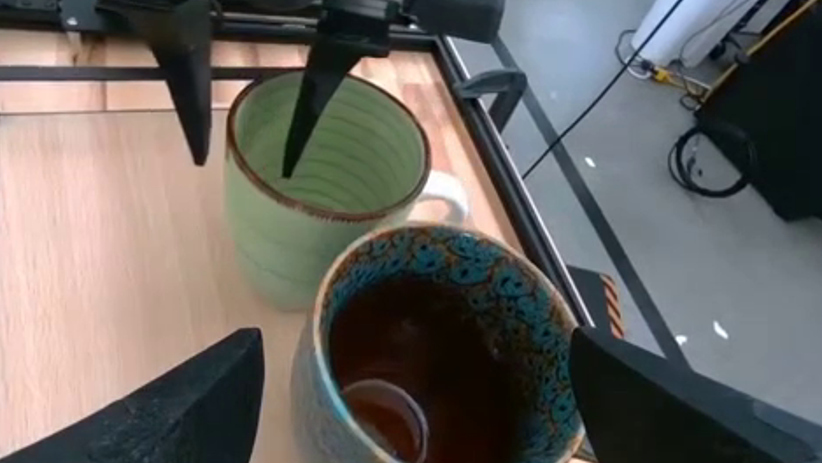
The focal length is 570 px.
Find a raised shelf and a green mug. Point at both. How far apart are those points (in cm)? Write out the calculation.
Raised shelf: at (77, 283), depth ≈ 28.6 cm
Green mug: at (323, 186), depth ≈ 29.8 cm
Gap in the image plane ≈ 13.2 cm
Depth gap = 29.8 - 28.6 = 1.2 cm
Distance = √(gap in the image plane² + depth gap²) = √(13.2² + 1.2²) = 13.3 cm
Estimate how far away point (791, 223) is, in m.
2.205
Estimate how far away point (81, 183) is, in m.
0.319
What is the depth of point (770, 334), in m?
1.829
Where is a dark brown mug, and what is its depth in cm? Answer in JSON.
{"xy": [439, 369], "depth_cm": 26.5}
